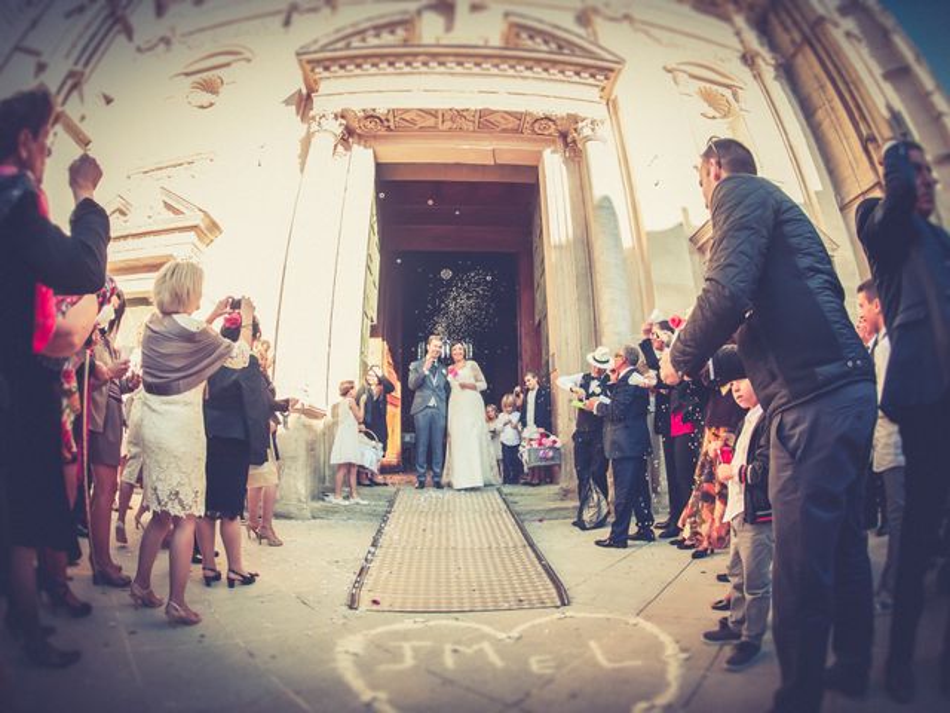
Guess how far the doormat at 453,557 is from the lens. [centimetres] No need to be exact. 327 cm.
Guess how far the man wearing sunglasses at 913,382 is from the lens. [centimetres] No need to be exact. 179 cm.
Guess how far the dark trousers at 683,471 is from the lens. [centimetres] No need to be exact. 456 cm.
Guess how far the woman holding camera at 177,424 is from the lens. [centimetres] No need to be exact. 267 cm.
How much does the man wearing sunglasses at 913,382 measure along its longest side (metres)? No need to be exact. 1.87 m.
